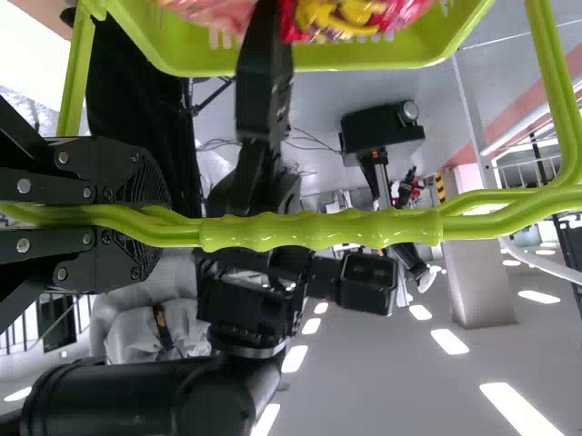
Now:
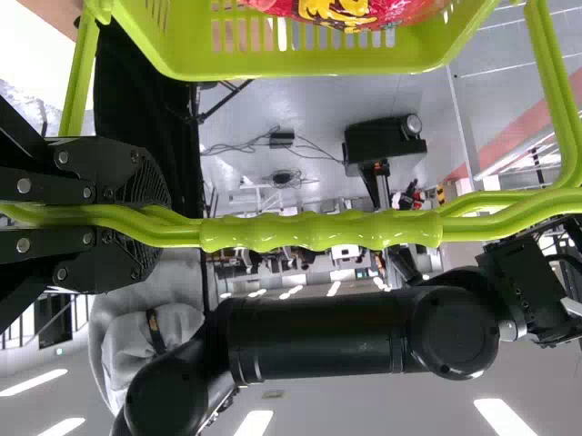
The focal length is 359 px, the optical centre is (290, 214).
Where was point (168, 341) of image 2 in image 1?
[175, 337]
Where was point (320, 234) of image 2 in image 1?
moved
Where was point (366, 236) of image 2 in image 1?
moved
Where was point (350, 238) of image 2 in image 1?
moved
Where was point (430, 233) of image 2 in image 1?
moved
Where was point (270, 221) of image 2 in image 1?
moved
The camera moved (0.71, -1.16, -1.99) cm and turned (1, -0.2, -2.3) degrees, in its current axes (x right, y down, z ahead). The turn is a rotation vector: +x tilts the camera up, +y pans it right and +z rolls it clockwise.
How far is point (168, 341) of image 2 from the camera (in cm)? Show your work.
Same point in image 1: (175, 337)
Lens distortion: small
Without the rotation = (175, 337) rotated by (-1, 0.2, 2.3) degrees = (171, 339)
Parallax in x = 171 − 168 = 3 px, too small to triangulate
Depth ≈ 105.0 cm
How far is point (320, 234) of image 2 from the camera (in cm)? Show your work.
Same point in image 1: it moved, so can't triangulate
Depth ≈ 16.9 cm
